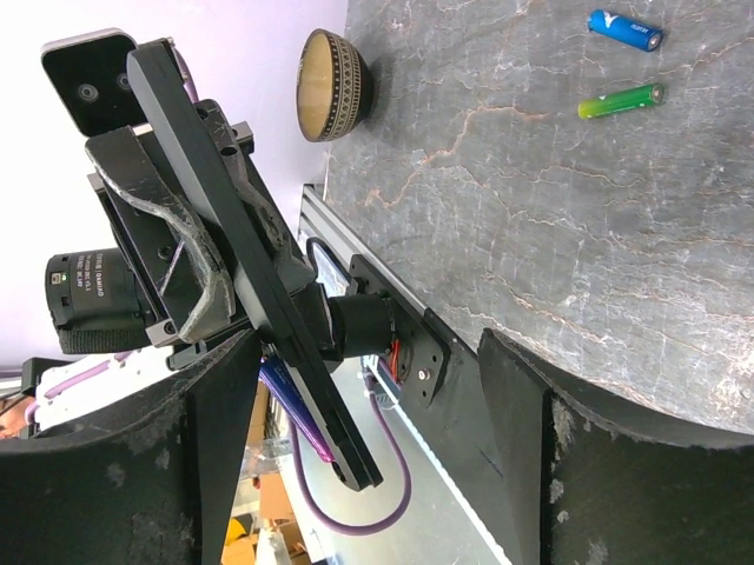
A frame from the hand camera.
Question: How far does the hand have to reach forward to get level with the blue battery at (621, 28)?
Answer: approximately 16.7cm

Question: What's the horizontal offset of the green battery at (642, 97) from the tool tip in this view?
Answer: 13.8cm to the right

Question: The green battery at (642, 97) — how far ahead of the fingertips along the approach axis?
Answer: approximately 13.4cm

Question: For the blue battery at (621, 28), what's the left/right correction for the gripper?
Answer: 13.1cm to the right

